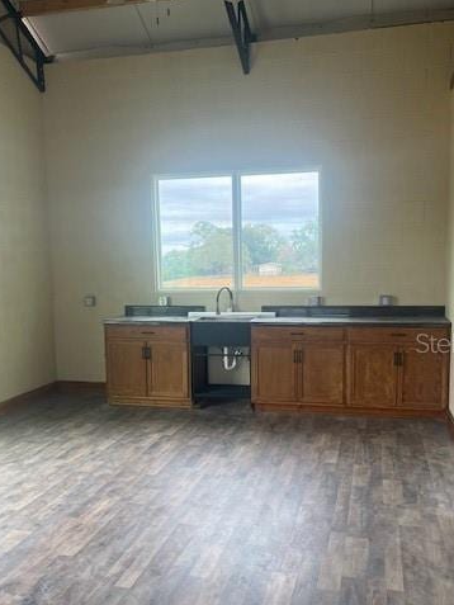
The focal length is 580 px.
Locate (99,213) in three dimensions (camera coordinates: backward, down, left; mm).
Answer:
(-6423, -959, 1387)

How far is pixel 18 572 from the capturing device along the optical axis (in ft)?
8.54

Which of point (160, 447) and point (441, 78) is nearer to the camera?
point (160, 447)

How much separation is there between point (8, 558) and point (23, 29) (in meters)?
5.27

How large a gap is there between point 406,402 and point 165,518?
2.76 m

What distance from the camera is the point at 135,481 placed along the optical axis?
3.75 metres

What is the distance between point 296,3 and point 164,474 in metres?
4.43

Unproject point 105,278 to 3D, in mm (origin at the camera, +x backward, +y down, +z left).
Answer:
(-6445, -260, 1333)

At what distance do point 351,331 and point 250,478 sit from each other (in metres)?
1.94

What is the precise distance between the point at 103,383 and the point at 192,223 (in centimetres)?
202

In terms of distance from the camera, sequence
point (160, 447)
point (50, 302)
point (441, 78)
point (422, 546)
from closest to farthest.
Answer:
point (422, 546) < point (160, 447) < point (441, 78) < point (50, 302)

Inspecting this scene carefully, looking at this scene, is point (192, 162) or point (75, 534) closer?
point (75, 534)

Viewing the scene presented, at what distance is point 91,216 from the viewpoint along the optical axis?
645 centimetres

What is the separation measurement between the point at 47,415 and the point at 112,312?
55.1 inches

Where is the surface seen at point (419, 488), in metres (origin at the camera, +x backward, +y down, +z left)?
(-3.53, 1.16, -1.19)

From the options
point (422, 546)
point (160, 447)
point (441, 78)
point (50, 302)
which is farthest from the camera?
point (50, 302)

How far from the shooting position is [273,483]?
3.67m

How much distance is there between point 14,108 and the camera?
6003 millimetres

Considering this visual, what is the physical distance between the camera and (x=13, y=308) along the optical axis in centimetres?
589

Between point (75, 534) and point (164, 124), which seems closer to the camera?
point (75, 534)

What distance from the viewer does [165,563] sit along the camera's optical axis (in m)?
2.67

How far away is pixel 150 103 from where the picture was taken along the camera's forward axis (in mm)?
6218

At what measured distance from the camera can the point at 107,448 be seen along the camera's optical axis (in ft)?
14.7
